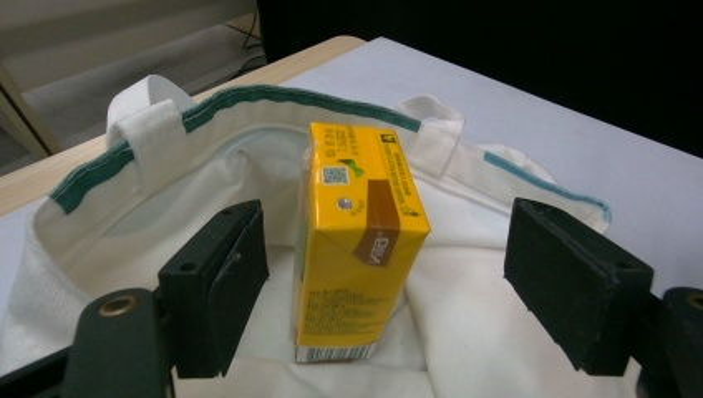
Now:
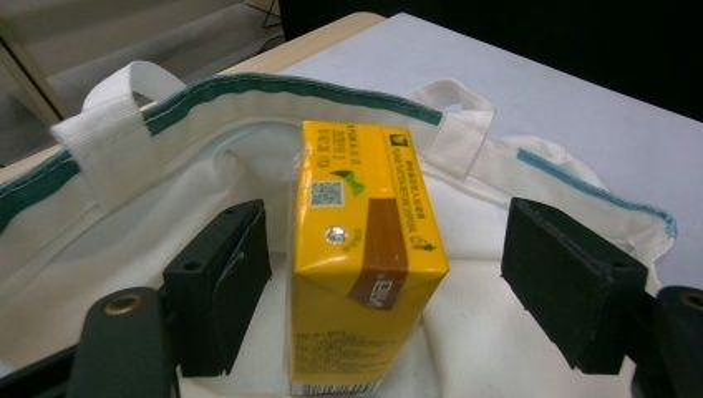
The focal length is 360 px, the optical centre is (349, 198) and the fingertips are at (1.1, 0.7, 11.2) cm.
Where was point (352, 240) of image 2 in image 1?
[357, 208]
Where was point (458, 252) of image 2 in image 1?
[436, 240]
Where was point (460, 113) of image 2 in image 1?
[435, 122]
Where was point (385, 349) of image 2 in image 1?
[380, 307]
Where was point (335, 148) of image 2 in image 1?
[339, 143]
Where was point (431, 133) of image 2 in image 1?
[412, 138]
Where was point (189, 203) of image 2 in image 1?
[208, 194]
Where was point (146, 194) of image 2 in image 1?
[175, 184]
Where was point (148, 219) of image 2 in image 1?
[175, 206]
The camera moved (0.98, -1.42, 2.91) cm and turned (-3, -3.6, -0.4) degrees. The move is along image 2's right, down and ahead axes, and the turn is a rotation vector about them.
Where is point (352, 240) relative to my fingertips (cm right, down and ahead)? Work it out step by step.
Match in image 1: (357, 208)
Lens distortion: small
Without the rotation = (357, 208) rotated by (3, 3.6, 0.4) degrees = (380, 189)
Disparity in y = 189 - 240 = -51 px
Pixels from centre = 189 - 198 = -9 px
Depth = (focal length * move down - pixels from centre * move ahead) / disparity = (360 * (-1.42) - (-9) * 2.91) / (-51) = (-511.2 - (-26.19)) / (-51) = -485.01 / (-51) = 9.5 cm
Right of the camera = (x - centre x) * depth / focal length = (352 - 349) * 9.5 / 360 = 0.1 cm
Down from the camera = (y - centre y) * depth / focal length = (240 - 198) * 9.5 / 360 = 1.1 cm
Offset = (right, down, depth) - fingertips = (0.1, 1.1, 9.5) - (1.1, 0.7, 11.2) = (-1.0, 0.4, -1.7) cm
Between the fingers? yes
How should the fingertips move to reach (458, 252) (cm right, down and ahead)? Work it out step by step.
Match in image 1: (436, 240)
Lens distortion: small
Without the rotation = (436, 240) rotated by (3, 3.6, 0.4) degrees = (460, 222)
Disparity in y = 222 - 252 = -30 px
Pixels from centre = 222 - 198 = 24 px
Depth = (focal length * move down - pixels from centre * move ahead) / disparity = (360 * (-1.42) - 24 * 2.91) / (-30) = (-511.2 - 69.84) / (-30) = -581.04 / (-30) = 19.4 cm
Right of the camera = (x - centre x) * depth / focal length = (458 - 349) * 19.4 / 360 = 5.9 cm
Down from the camera = (y - centre y) * depth / focal length = (252 - 198) * 19.4 / 360 = 2.9 cm
Offset = (right, down, depth) - fingertips = (5.9, 2.9, 19.4) - (1.1, 0.7, 11.2) = (4.8, 2.2, 8.2) cm
Between the fingers? no
